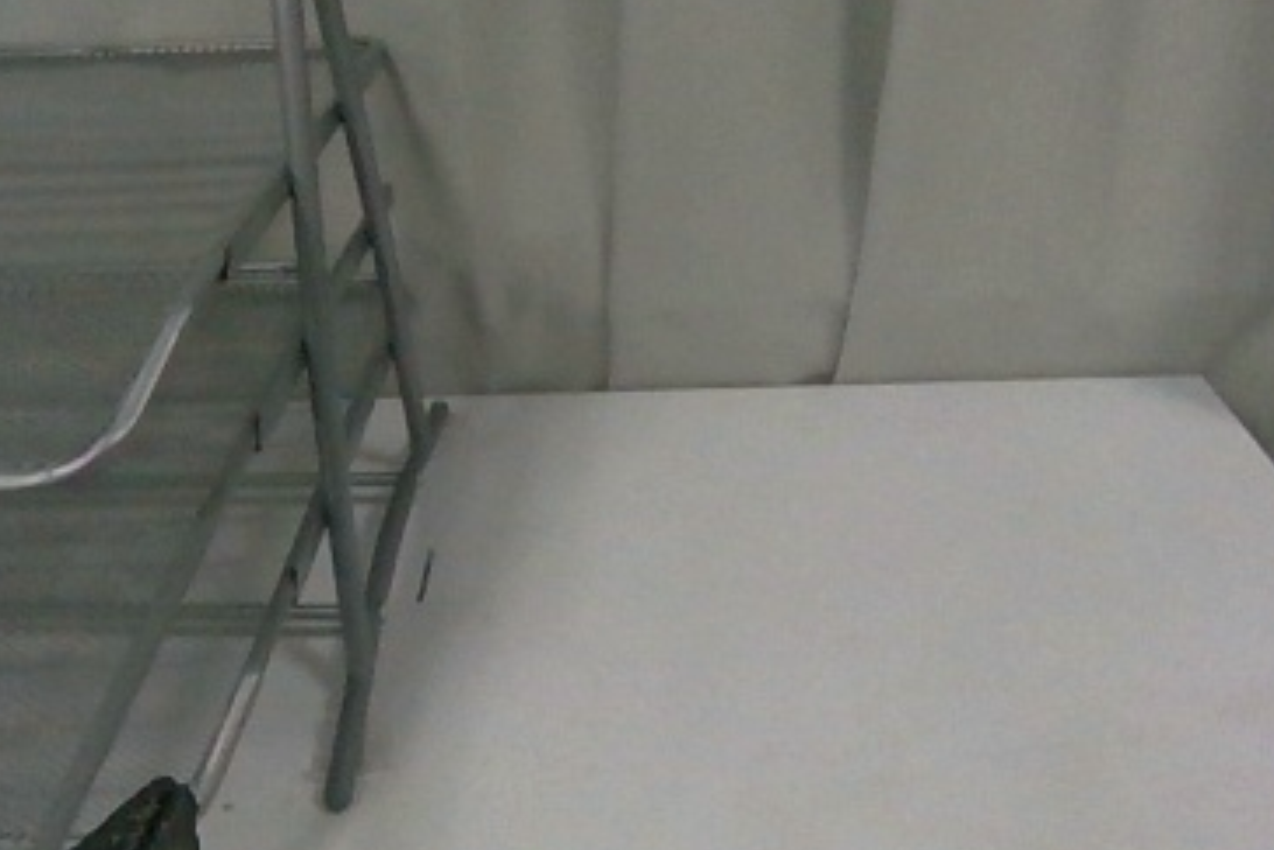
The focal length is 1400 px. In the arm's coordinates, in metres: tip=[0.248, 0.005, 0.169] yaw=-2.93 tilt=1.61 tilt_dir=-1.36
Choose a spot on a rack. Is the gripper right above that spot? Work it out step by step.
Rack: at (323, 316)
Going straight down, the gripper lands: below the picture
Offset right in the picture ≈ -0.099 m
Offset up in the picture ≈ 0.327 m
Picture right, in the arm's axes = (cos(yaw), sin(yaw)) = (cos(-2.93), sin(-2.93)) = (-0.978, -0.210)
Picture up, in the arm's axes = (-sin(yaw), cos(yaw)) = (0.210, -0.978)
Move = offset right × picture right + offset up × picture up = -0.099 × (-0.978, -0.210) + 0.327 × (0.210, -0.978) = (0.165, -0.299) m
Target = tip + move = (0.248, 0.005) + (0.165, -0.299) = (0.413, -0.294) m
Distance to move = √(0.165² + (-0.299)²) = 0.342 m
Lined up (within 0.02 m)? 0.342 ≥ 0.02, so no
